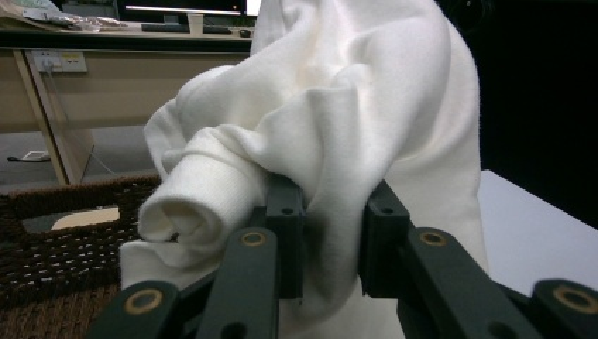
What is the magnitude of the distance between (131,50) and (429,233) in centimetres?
154.6

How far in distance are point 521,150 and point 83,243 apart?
137.9 cm

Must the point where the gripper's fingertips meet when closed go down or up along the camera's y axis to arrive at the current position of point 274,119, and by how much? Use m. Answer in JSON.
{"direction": "up", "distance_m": 0.021}

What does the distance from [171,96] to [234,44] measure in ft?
1.351

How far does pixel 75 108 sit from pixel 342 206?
1683 mm

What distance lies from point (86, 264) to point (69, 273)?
0.018 m

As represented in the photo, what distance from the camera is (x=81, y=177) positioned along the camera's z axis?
1627mm

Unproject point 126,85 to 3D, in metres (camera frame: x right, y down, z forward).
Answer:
(-0.798, -0.390, 1.416)

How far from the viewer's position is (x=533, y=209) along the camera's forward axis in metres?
0.542

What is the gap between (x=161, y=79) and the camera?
1.466 meters

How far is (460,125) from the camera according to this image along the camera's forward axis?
0.110 m

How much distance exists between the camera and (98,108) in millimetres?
1420

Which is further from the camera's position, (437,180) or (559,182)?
(559,182)

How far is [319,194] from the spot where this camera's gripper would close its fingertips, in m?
0.028

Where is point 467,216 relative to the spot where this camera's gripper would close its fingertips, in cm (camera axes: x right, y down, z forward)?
(5.9, 1.3, 1.3)

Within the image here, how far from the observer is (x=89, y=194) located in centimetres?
29.3

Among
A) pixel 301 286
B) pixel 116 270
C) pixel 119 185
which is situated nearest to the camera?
pixel 301 286

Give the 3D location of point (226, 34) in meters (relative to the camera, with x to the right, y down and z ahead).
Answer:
(-0.350, -0.664, 1.503)

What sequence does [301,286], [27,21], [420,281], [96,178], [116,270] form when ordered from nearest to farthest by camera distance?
1. [420,281]
2. [301,286]
3. [116,270]
4. [27,21]
5. [96,178]

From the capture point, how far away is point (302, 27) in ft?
0.346

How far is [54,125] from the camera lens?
1.366 metres

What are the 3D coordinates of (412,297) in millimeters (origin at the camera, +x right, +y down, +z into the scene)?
(26, 29, 70)

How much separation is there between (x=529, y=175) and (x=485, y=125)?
25.3cm

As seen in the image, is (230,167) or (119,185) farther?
(119,185)

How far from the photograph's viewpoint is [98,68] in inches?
52.46

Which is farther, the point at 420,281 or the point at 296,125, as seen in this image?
the point at 296,125

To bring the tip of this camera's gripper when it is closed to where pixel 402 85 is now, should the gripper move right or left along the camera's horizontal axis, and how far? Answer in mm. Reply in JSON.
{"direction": "right", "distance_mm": 20}
